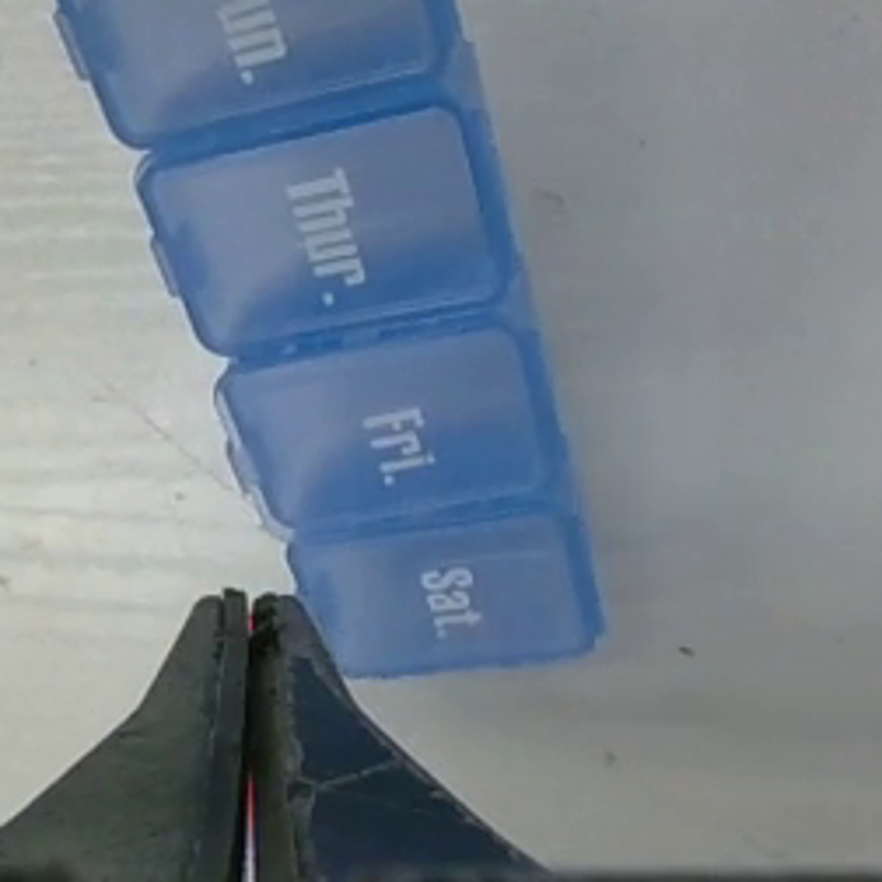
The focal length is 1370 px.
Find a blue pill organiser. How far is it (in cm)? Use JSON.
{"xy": [295, 92], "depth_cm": 14.3}
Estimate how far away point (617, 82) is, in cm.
19.3
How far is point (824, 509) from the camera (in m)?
0.20
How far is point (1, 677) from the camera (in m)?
0.22
